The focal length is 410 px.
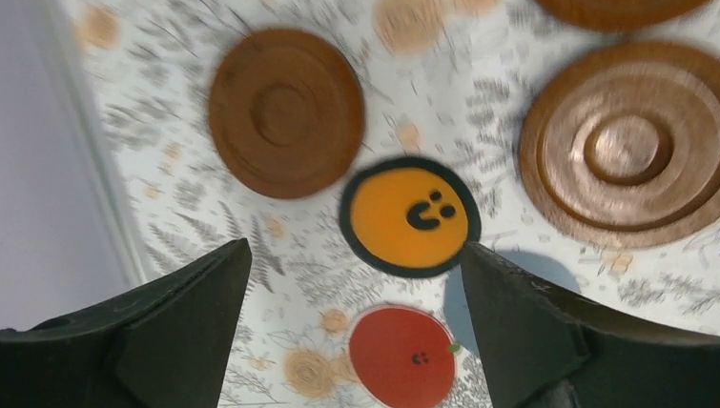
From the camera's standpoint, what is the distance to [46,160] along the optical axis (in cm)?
36.0

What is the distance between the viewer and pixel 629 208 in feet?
0.73

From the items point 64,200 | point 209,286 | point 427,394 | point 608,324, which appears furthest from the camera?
point 64,200

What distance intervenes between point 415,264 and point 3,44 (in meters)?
0.39

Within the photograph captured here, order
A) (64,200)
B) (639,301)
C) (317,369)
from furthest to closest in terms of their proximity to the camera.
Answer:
(64,200)
(317,369)
(639,301)

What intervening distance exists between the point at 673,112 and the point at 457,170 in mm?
111

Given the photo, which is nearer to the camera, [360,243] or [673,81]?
[673,81]

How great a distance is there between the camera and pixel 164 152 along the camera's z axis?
30.5cm

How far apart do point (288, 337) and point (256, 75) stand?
0.20 metres

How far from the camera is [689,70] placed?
7.64 inches

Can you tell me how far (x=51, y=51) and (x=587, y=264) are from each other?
428 mm

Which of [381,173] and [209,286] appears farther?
[381,173]

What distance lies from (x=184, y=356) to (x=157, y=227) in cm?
26.1

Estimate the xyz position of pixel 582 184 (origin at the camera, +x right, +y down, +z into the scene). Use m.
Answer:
(0.123, -0.011, 0.226)

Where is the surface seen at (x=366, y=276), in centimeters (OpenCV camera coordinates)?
(0.5, 5.0, 28.5)

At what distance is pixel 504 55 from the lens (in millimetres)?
224

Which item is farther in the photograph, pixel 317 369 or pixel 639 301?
pixel 317 369

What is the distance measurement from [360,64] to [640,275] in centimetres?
20.5

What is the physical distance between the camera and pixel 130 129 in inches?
12.14

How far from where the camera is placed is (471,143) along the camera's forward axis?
0.792ft

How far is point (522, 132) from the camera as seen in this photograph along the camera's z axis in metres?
0.22

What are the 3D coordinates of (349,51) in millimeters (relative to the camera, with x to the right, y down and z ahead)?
(-6, -93, 247)

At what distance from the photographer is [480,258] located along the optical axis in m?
0.13
